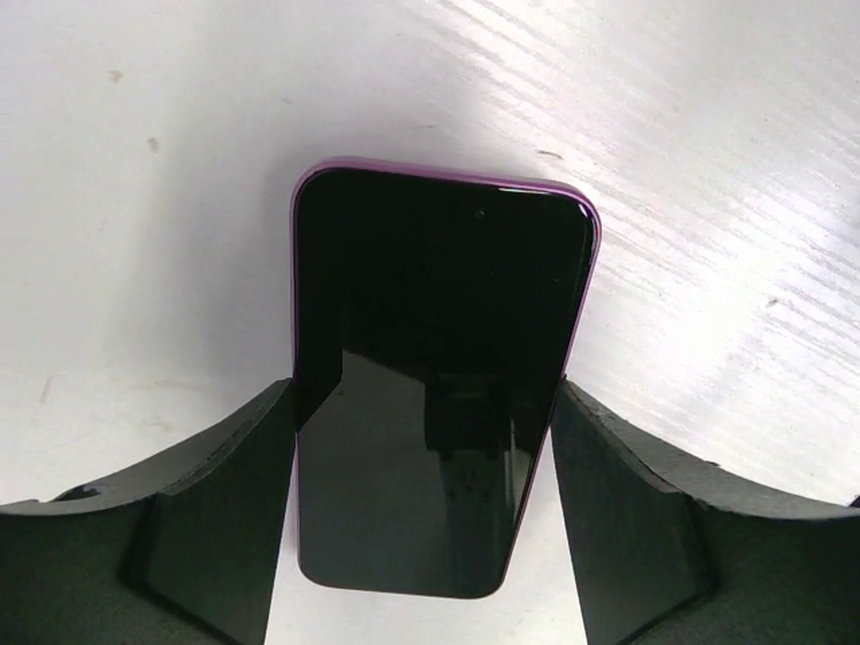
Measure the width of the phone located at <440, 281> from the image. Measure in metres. Probably around 0.07 metres.
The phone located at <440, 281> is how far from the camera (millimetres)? It's 126 millimetres away.
